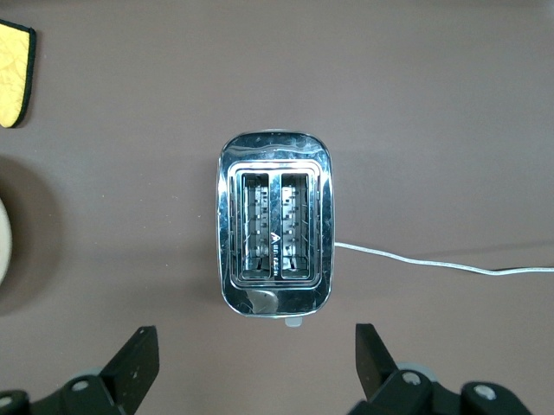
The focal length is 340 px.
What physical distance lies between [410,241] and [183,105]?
48.9 centimetres

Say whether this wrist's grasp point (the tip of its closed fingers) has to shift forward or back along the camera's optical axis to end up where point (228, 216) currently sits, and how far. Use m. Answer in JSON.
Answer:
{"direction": "forward", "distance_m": 0.273}

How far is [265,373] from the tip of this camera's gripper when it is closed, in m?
0.532

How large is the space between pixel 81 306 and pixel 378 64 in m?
0.714

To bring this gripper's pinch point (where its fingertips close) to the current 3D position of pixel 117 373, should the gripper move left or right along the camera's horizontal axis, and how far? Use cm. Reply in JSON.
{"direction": "left", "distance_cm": 4.5}

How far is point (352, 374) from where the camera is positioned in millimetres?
632

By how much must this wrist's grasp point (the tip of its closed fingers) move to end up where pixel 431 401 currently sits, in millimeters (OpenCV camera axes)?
(55, -3, -67)

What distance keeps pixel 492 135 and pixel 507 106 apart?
0.060m

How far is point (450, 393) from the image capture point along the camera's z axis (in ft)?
0.340

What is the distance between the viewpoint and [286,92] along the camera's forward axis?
0.612 meters

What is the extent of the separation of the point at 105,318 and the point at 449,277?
2.143ft

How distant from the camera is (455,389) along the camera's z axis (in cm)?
63.1

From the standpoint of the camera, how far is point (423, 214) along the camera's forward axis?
0.622m

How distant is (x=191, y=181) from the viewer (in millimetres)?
618

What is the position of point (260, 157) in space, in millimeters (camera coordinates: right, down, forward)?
(-23, -66, 432)

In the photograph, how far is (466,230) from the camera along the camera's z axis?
62.3cm

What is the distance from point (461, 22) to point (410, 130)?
21.7 cm

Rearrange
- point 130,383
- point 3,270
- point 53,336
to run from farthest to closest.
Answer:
1. point 53,336
2. point 3,270
3. point 130,383

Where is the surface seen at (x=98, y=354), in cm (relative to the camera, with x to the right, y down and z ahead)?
(-34.3, 27.7, 62.8)

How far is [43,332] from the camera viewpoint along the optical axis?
2.056ft

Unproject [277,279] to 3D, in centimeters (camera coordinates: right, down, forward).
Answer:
(-0.2, 9.4, 44.5)

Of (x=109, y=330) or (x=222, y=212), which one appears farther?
(x=109, y=330)

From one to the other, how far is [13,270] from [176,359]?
34.8 centimetres

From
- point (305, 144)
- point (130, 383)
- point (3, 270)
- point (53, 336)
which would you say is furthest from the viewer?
point (53, 336)

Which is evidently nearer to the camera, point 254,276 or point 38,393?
point 254,276

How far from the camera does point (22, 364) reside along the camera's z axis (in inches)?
24.73
